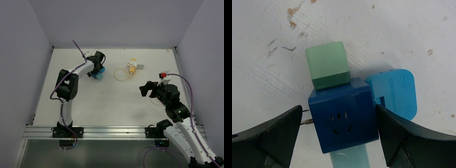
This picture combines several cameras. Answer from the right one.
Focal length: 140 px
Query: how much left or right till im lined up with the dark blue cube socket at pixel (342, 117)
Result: Just about 0.005 metres to the right.
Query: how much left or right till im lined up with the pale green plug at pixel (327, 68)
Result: Just about 0.010 metres to the left.
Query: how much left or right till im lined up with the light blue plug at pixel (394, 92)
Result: Just about 0.062 metres to the right.
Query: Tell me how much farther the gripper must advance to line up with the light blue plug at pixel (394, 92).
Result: I'd say 0.014 metres.
